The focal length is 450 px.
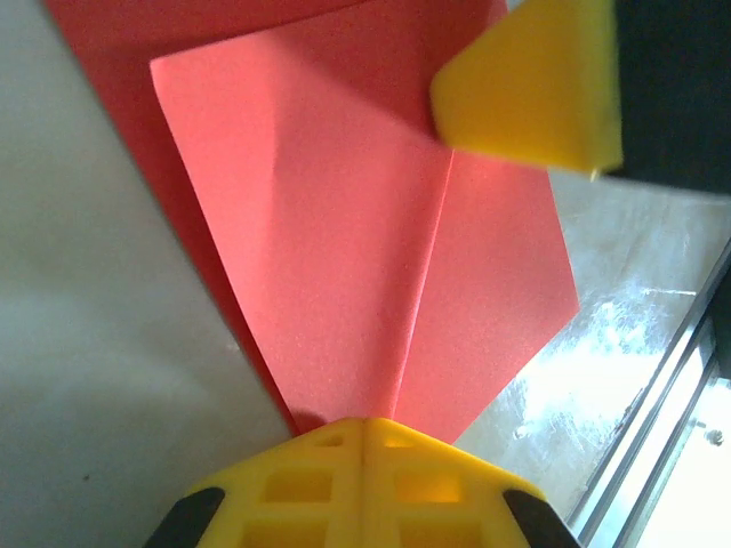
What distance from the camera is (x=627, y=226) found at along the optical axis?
16.2 centimetres

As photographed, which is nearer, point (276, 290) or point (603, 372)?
point (276, 290)

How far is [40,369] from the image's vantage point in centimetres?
6.1

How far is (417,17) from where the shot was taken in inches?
3.67

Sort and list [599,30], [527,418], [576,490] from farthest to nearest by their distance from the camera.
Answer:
[576,490]
[527,418]
[599,30]

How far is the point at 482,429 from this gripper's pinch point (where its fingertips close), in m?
0.044

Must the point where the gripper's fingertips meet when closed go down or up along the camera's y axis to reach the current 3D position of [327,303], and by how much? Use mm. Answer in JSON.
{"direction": "up", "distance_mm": 29}

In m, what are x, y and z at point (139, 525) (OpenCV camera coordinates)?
(-0.035, 0.040, 0.071)

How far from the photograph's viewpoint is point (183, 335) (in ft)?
0.237

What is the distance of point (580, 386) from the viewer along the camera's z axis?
0.499 feet

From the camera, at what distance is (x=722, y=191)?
68 mm

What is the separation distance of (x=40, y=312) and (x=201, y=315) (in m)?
0.022

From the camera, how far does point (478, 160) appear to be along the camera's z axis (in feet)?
0.358

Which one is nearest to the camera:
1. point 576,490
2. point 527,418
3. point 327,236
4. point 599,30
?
point 599,30

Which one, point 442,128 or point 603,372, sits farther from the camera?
point 603,372

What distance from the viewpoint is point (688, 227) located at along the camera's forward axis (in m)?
0.196

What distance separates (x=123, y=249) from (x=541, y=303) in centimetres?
11.2

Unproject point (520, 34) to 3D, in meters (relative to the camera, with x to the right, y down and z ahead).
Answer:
(0.027, -0.041, 0.075)

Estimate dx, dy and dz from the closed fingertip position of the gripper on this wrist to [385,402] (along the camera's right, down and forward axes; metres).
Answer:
(0.005, -0.007, 0.005)

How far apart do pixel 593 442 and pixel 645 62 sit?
0.459ft

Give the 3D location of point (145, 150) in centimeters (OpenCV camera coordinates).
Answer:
(-3.1, -1.9, 6.6)

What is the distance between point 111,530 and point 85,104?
63mm

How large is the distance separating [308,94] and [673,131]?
59 millimetres

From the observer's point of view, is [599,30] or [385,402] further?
[385,402]

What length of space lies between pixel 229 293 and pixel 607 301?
137 mm

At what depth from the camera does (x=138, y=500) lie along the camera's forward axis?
71mm

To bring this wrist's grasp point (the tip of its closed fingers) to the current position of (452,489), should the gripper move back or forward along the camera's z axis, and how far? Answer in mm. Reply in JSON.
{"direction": "back", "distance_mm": 23}
